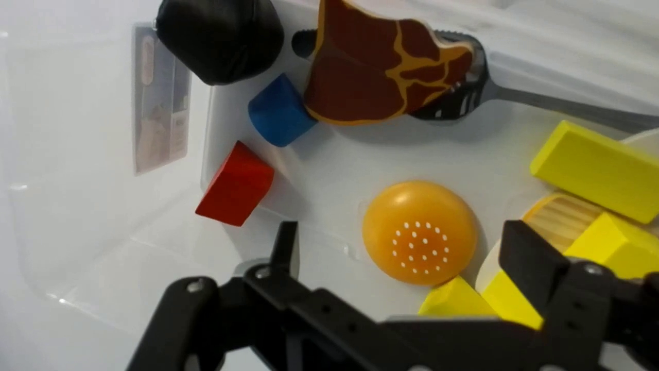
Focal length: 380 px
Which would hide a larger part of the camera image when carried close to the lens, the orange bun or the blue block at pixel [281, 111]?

the orange bun

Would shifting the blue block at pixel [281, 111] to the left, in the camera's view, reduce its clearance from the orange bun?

no

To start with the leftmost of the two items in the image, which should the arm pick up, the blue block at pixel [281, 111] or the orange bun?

the blue block

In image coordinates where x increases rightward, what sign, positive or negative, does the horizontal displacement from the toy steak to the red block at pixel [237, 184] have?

negative

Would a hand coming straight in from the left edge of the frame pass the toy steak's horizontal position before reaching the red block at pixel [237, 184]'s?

no

